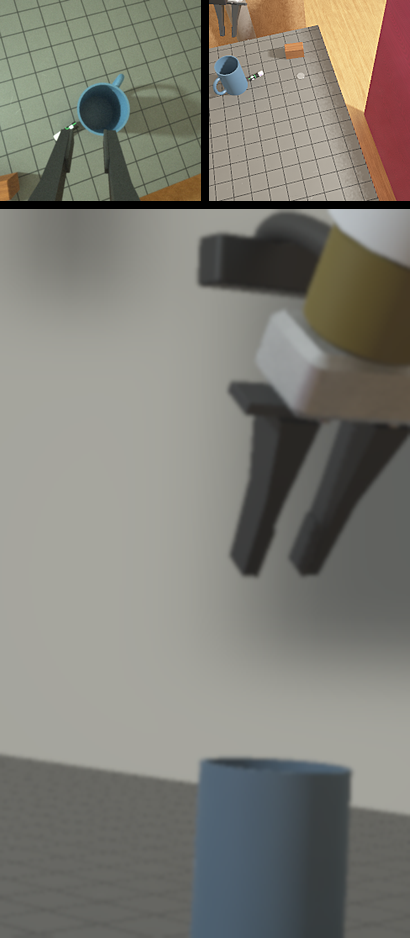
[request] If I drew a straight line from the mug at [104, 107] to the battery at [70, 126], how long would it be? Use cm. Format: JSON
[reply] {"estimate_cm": 7.7}
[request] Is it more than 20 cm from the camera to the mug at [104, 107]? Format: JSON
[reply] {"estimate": true}
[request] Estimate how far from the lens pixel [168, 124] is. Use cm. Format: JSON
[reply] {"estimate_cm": 34.7}
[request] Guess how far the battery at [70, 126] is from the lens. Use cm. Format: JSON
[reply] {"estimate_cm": 30.8}
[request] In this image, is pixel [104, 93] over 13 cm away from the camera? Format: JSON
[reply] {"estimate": true}
